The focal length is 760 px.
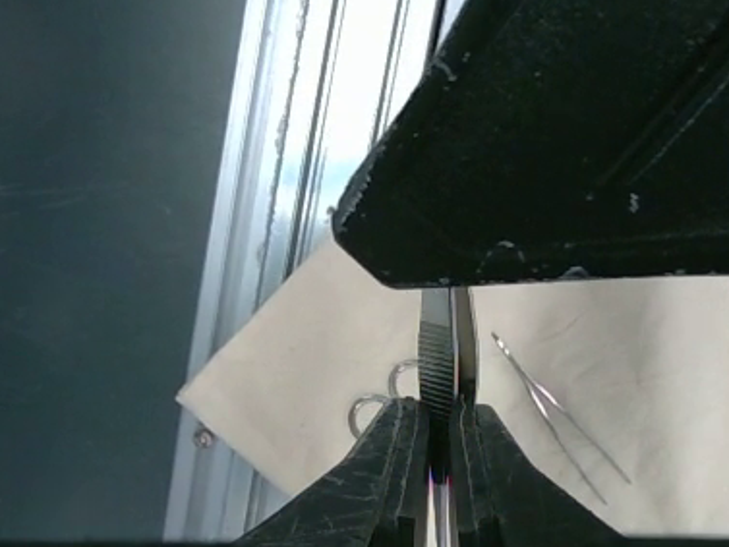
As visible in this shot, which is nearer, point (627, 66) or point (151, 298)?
point (627, 66)

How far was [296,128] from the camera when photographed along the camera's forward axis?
1.211 ft

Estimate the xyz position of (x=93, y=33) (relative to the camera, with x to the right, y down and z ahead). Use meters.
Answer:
(-0.126, -0.112, 0.373)

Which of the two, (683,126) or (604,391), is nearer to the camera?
(683,126)

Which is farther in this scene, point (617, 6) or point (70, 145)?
point (70, 145)

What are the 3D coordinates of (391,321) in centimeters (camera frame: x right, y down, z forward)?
(1.4, 2.4, 36.9)

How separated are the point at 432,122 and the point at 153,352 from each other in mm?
323

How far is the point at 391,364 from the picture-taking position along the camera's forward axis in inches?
14.63

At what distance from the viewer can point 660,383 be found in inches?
14.14

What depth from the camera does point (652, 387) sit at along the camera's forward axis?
0.36m

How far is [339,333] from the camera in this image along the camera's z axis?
1.217ft

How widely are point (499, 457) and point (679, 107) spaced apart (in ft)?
0.17

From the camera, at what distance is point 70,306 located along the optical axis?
15.28 inches

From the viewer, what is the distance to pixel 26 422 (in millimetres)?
397

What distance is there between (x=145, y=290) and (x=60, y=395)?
0.07 metres

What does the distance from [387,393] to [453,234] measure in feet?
0.94

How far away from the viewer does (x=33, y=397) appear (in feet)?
1.30

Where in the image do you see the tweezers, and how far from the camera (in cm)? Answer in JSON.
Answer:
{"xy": [439, 358], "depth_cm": 14.3}

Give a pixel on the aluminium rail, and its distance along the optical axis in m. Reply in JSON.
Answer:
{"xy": [310, 136], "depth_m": 0.369}
